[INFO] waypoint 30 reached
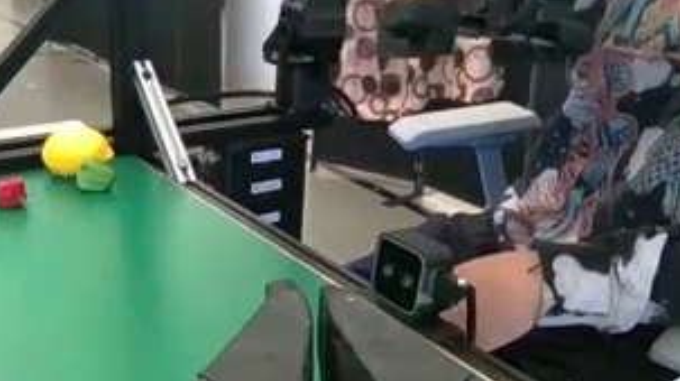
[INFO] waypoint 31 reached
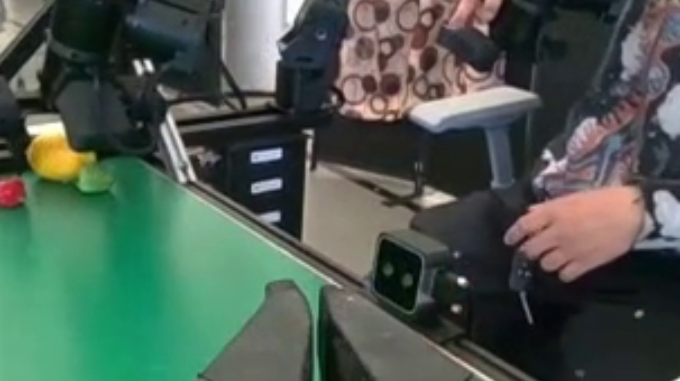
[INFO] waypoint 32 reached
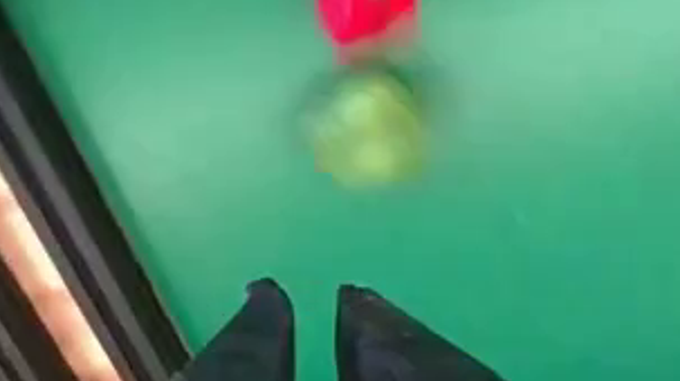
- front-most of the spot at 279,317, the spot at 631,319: the spot at 279,317
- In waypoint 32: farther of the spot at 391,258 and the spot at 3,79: the spot at 391,258
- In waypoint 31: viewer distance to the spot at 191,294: 506 millimeters
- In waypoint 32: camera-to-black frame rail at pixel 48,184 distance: 231 millimeters
